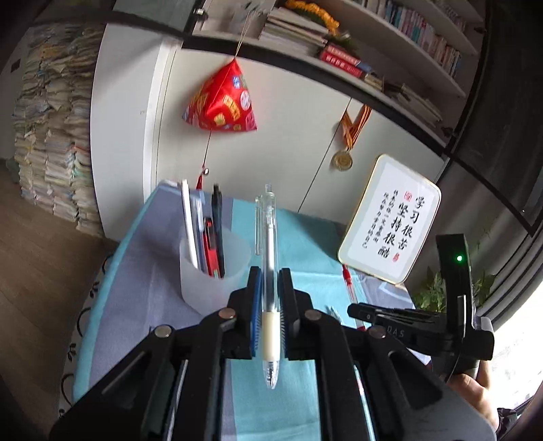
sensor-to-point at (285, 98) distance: 0.506 meters.
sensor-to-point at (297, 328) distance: 0.077 meters.
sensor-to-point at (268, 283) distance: 0.123 meters.
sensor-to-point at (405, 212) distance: 0.377 meters.
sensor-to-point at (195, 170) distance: 0.627 meters.
